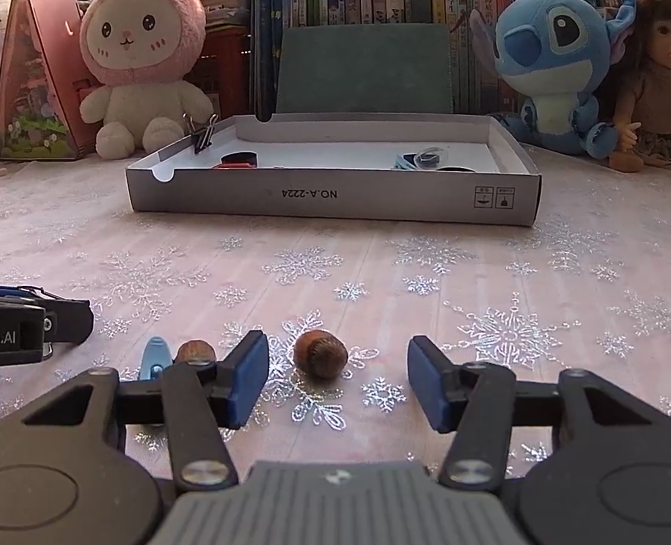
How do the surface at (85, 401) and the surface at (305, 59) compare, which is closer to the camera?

the surface at (85, 401)

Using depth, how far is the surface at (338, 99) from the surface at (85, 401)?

496 mm

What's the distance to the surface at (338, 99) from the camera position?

516 mm

